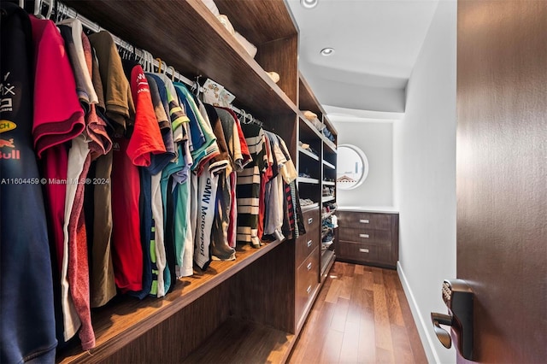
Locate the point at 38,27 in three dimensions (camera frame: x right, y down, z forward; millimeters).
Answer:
(-454, -299, 429)

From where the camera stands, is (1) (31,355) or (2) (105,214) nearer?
(1) (31,355)

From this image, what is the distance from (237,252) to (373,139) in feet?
11.9

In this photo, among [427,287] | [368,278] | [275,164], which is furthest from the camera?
[368,278]

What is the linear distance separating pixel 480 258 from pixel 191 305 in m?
1.43

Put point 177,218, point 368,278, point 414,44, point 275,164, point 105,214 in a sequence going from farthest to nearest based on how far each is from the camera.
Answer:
point 368,278 → point 414,44 → point 275,164 → point 177,218 → point 105,214

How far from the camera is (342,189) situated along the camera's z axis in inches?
162

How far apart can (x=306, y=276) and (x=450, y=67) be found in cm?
172

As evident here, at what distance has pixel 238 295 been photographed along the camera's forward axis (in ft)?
5.49

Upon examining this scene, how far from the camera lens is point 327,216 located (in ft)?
9.51

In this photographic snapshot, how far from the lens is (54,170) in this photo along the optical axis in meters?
0.43

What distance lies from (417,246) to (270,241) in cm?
147

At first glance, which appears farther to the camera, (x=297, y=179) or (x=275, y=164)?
(x=297, y=179)

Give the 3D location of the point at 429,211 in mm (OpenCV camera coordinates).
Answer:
(1122, 212, 1595)

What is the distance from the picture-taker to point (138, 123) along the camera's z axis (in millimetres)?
538

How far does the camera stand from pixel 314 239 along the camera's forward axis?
7.09 feet

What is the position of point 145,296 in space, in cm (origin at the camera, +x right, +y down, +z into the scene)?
(-36, 32, 62)

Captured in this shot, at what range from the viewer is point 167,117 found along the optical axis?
1.97 feet

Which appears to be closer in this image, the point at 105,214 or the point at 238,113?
the point at 105,214

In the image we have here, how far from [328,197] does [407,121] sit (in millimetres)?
1255

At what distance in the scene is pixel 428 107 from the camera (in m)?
1.64

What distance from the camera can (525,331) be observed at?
12.8 inches

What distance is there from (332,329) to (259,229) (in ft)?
4.22
